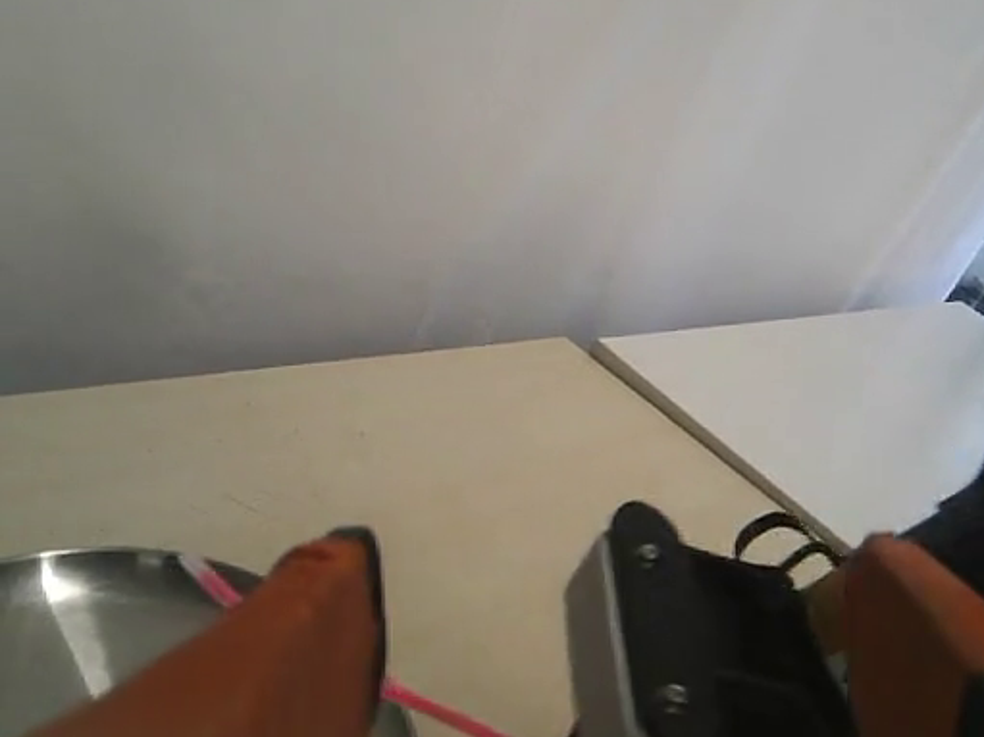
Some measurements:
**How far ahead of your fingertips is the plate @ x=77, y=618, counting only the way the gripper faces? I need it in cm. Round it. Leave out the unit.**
29

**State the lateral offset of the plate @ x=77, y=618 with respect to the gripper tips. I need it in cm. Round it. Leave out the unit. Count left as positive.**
+26

